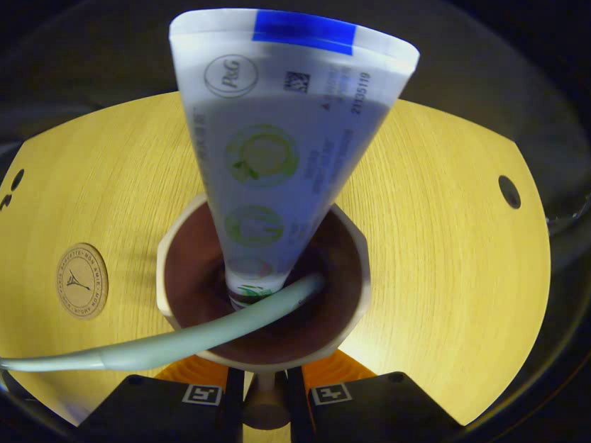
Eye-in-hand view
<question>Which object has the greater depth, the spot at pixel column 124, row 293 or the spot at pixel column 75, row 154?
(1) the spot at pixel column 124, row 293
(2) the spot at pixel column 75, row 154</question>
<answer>(2)</answer>
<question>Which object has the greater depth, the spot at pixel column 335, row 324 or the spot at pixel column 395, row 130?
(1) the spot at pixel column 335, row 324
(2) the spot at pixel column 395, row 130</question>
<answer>(2)</answer>
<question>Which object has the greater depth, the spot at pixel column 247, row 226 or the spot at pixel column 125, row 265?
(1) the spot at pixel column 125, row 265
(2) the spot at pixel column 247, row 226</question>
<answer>(1)</answer>
